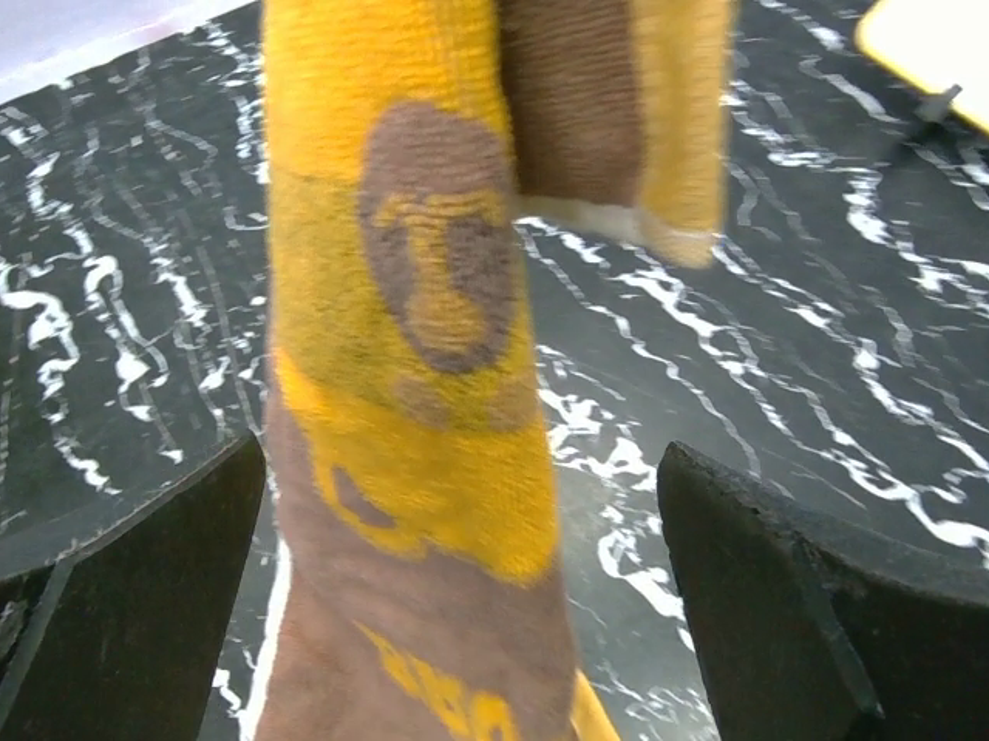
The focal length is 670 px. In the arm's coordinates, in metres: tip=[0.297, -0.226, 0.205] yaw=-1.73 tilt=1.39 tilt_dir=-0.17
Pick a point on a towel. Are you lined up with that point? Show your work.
Towel: pixel (465, 115)
Spot straight below the gripper: (456, 461)
Offset right in the picture ≈ -0.002 m
Offset up in the picture ≈ 0.022 m
Picture right, in the arm's axes = (cos(yaw), sin(yaw)) = (cos(-1.73), sin(-1.73)) = (-0.159, -0.987)
Picture up, in the arm's axes = (-sin(yaw), cos(yaw)) = (0.987, -0.159)
Move = offset right × picture right + offset up × picture up = -0.002 × (-0.159, -0.987) + 0.022 × (0.987, -0.159) = (0.022, -0.002) m
New position = tip + move = (0.297, -0.226) + (0.022, -0.002) = (0.319, -0.228) m
Length of the move = √(0.022² + (-0.002)²) = 0.022 m
Lined up (within 0.02 m)? 0.022 ≥ 0.02, so no
